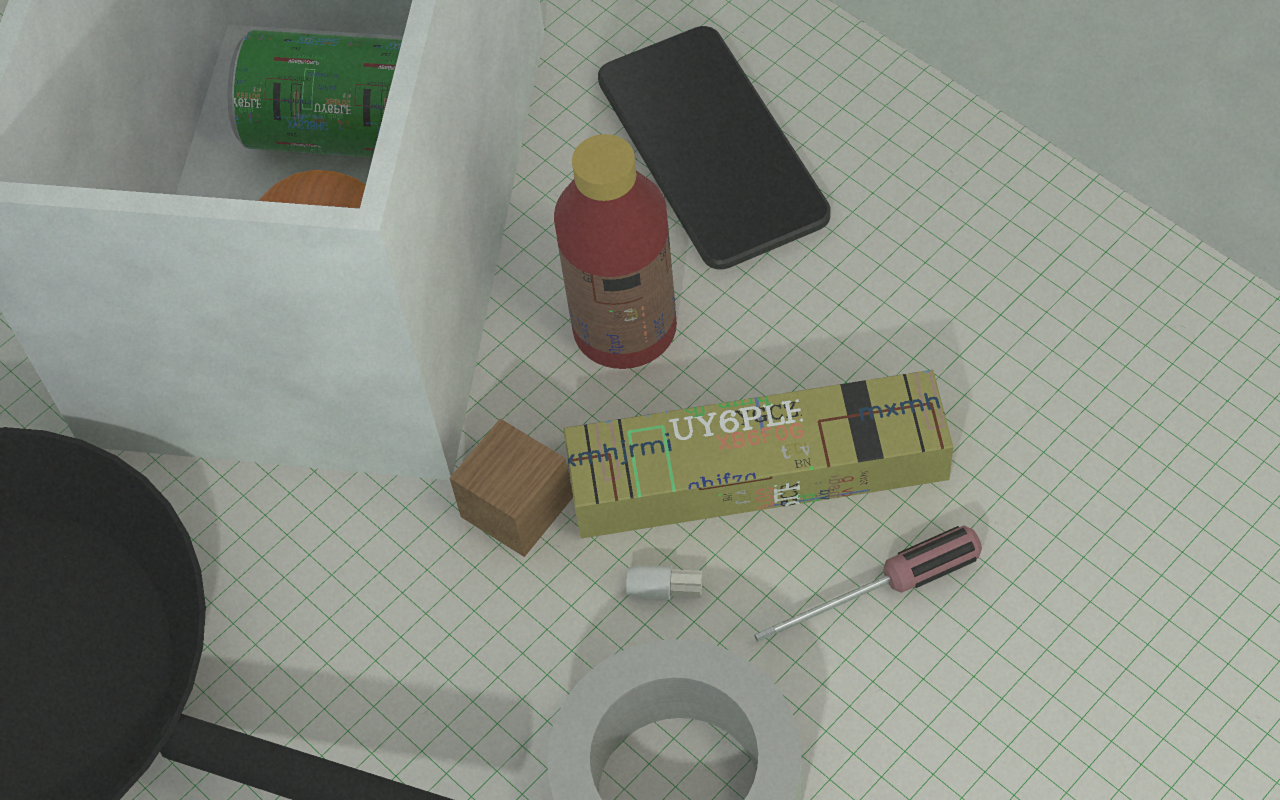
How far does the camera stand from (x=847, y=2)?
2268 millimetres

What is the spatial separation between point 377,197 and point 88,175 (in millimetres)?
229

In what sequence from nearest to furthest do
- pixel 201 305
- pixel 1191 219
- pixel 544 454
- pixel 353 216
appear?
pixel 353 216 < pixel 201 305 < pixel 544 454 < pixel 1191 219

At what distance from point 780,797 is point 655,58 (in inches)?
18.35

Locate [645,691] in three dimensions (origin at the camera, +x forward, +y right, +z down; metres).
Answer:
(0.977, 0.003, 0.135)

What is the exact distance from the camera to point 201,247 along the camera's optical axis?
0.928 metres

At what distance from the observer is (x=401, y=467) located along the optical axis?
1.081m

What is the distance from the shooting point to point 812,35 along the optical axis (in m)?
1.223

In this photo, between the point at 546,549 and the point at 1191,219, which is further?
the point at 1191,219

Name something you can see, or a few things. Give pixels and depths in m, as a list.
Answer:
- can (310, 91): 1.144 m
- phone (713, 147): 1.176 m

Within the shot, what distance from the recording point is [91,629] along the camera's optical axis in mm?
1050

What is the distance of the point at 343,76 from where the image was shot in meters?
1.143

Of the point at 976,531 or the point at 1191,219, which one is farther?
the point at 1191,219

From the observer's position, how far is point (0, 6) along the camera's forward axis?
1276 mm

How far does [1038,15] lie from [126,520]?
1.440 m

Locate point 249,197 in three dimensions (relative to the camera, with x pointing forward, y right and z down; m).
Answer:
(1.185, -0.219, -0.114)

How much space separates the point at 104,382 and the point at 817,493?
1.178 ft

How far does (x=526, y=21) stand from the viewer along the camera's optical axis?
117.9cm
